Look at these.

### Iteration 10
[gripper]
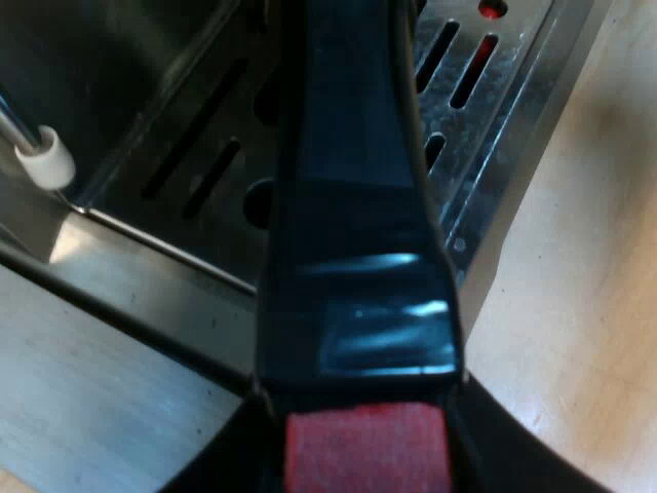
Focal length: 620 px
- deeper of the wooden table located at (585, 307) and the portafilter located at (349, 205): The wooden table
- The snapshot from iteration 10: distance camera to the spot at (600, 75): 11.4 inches
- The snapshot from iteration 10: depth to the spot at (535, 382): 9.2 inches

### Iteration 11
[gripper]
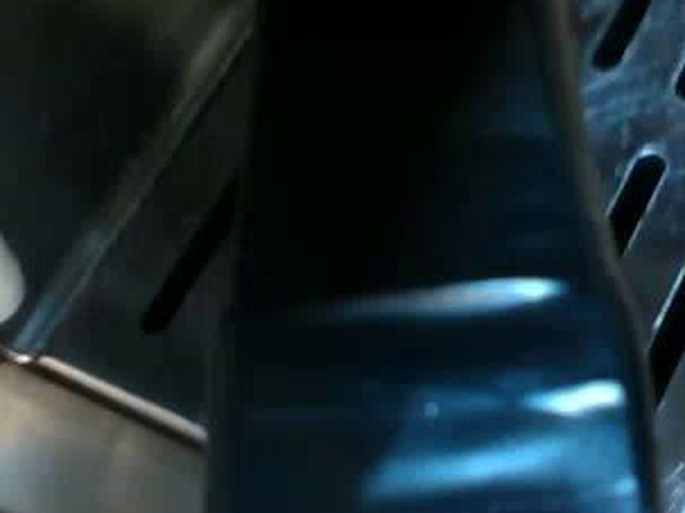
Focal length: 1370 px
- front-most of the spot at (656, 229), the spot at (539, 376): The spot at (539, 376)
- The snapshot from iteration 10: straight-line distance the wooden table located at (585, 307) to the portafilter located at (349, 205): 7.6 inches

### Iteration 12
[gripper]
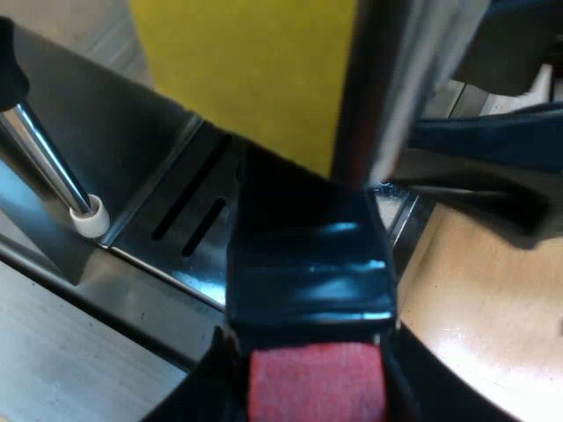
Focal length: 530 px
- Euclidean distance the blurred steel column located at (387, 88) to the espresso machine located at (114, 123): 7.2 inches
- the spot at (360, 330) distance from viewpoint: 3.2 inches
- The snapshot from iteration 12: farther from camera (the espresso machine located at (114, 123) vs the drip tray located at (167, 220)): The drip tray

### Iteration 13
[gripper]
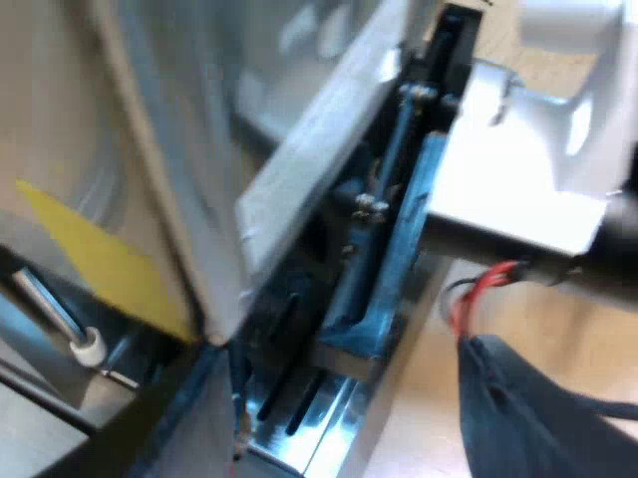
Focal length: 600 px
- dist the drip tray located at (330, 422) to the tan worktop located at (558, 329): 6.5 inches

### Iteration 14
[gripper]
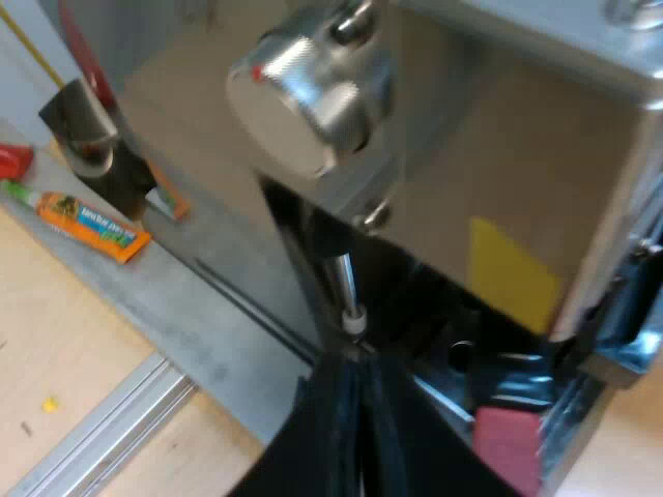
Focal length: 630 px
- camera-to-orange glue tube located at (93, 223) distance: 16.9 inches
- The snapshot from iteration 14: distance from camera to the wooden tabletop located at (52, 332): 18.1 inches

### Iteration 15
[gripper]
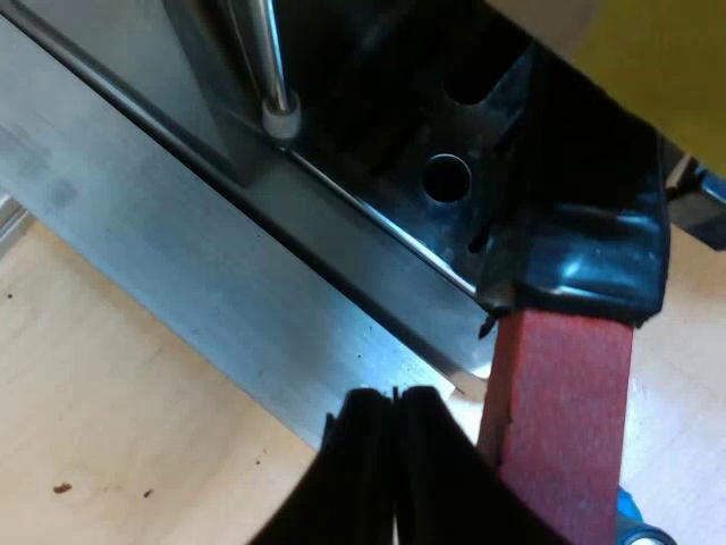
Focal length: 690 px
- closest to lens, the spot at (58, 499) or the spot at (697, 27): The spot at (697, 27)
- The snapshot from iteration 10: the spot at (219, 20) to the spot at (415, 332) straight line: 8.1 inches
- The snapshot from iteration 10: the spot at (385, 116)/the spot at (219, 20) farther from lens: The spot at (219, 20)
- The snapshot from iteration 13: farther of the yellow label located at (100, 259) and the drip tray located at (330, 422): The drip tray
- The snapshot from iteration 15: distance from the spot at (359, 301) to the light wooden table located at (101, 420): 4.9 inches
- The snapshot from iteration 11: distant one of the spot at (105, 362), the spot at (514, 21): The spot at (105, 362)
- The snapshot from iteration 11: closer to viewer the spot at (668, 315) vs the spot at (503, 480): The spot at (503, 480)
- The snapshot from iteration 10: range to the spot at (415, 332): 2.9 inches
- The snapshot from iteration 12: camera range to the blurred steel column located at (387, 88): 2.1 inches
